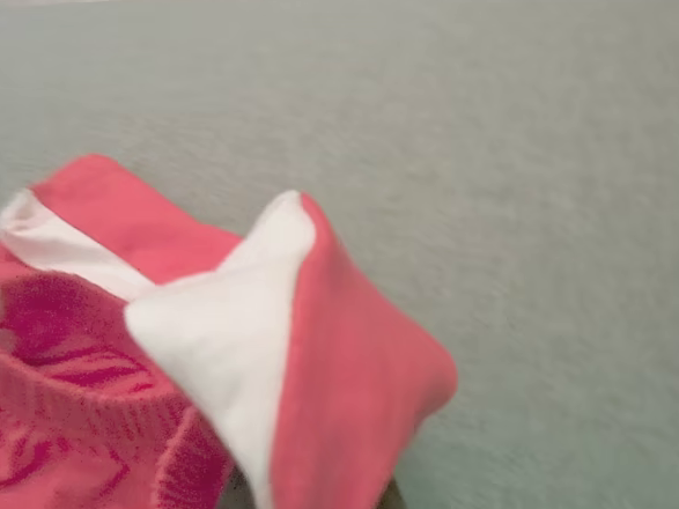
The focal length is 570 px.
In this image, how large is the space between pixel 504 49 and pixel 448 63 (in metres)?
0.030

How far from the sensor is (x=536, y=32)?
328 millimetres

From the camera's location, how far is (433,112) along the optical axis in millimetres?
299

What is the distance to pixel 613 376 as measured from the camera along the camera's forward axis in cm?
18.9

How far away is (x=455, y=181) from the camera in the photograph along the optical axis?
0.260 meters

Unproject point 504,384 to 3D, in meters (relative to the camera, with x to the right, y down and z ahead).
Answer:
(0.056, 0.044, 0.191)

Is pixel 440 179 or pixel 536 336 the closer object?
pixel 536 336

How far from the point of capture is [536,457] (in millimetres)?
174

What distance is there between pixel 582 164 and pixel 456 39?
0.123 m

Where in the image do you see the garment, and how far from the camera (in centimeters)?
(48, 448), 13.8 centimeters

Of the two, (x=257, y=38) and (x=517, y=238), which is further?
(x=257, y=38)

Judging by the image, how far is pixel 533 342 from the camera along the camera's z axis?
0.200 metres

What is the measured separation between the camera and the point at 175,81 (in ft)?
1.195

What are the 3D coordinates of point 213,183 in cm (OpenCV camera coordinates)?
(-6.2, -3.4, 28.6)

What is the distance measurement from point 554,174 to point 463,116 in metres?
0.059

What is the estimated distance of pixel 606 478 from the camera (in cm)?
16.7

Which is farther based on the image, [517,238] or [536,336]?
[517,238]

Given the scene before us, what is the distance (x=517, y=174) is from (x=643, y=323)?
8.6 centimetres
